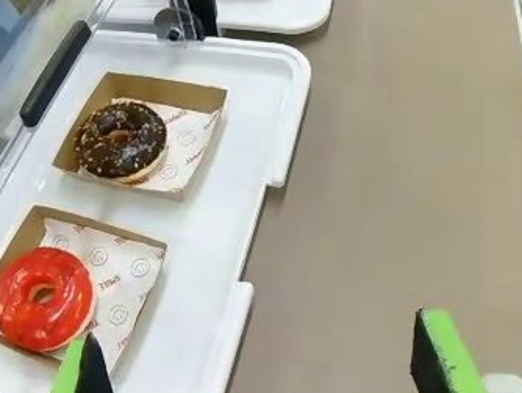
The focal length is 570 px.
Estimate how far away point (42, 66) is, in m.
0.385
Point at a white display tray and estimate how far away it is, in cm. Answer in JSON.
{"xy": [172, 373], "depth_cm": 43.2}
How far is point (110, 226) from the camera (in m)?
0.493
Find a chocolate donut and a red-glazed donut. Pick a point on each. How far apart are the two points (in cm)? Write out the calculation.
Chocolate donut: pixel (121, 143), depth ≈ 54.6 cm
Red-glazed donut: pixel (38, 326), depth ≈ 43.7 cm
Offset in the image plane ≈ 16.3 cm
Depth offset = 54.6 − 43.7 = 10.9 cm
Straight-line distance = √(offset in the image plane² + depth offset²) = √(16.3² + 10.9²) = 19.6 cm
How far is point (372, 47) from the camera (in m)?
0.623
